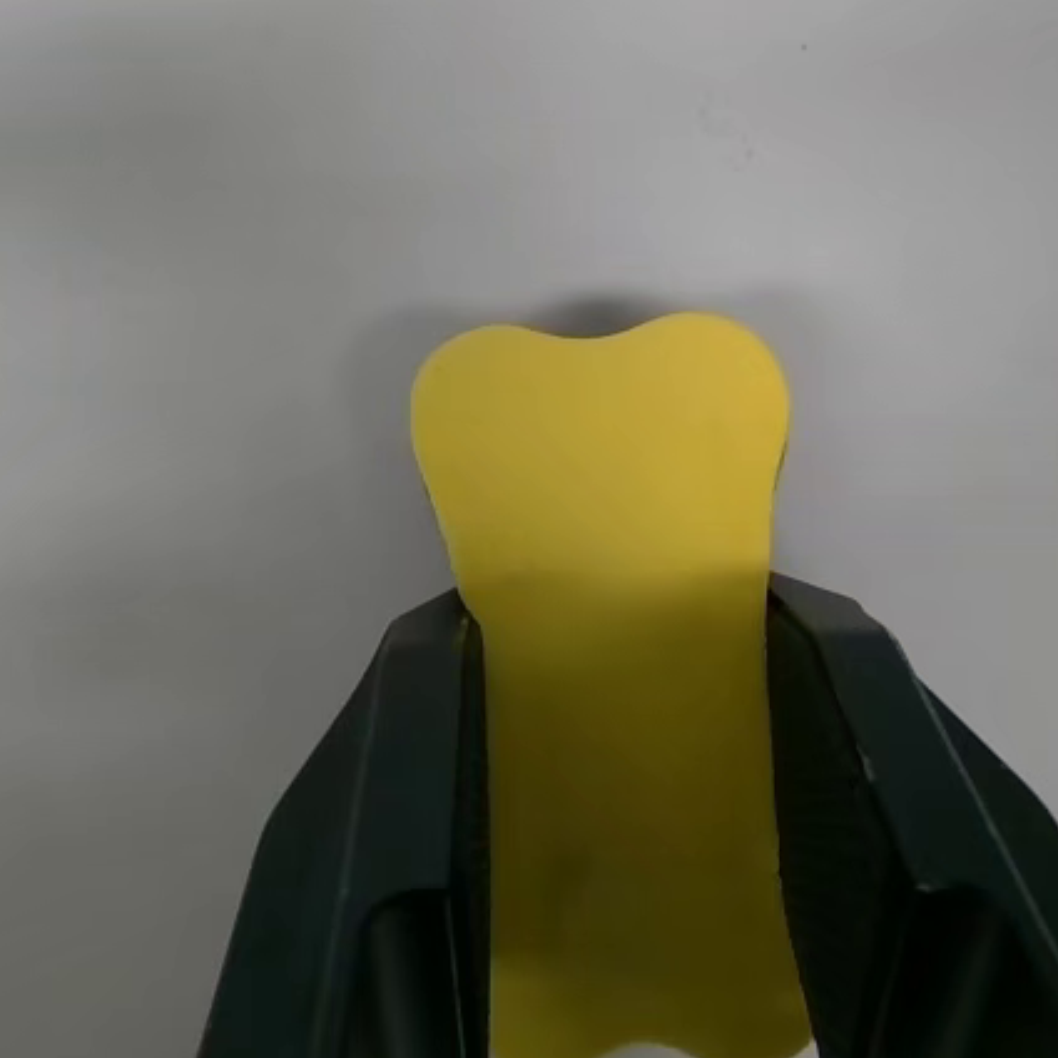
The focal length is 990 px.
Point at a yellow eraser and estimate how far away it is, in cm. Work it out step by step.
Position in the image: (603, 506)
Edge pixels: (598, 339), (621, 1046)
Size in the image = √((621 − 598)² + (1046 − 339)²) = 707 px
Real size ≈ 6.3 cm
Distance = focal length × real size ÷ size in the image = 990 × 6.3 ÷ 707 = 8.8 cm
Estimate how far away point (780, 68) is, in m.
0.11
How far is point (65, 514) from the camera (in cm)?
10.4
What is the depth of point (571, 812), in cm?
8.6
